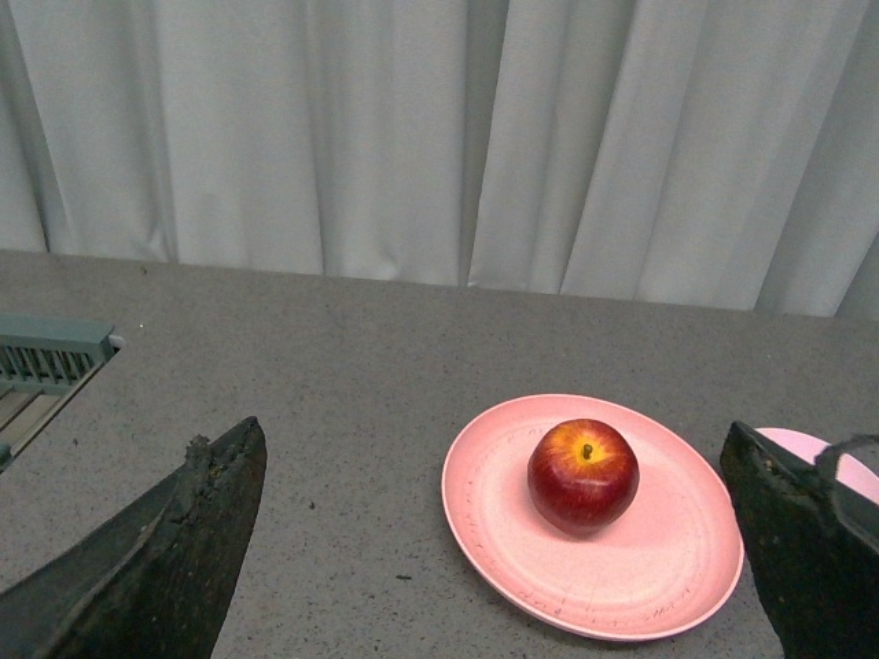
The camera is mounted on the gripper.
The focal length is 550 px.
| gripper opening for the apple | 81 millimetres |
| Euclidean the plate at x=646, y=580–the apple at x=584, y=474 | 88 millimetres |
| estimated depth of the plate at x=646, y=580 | 385 millimetres |
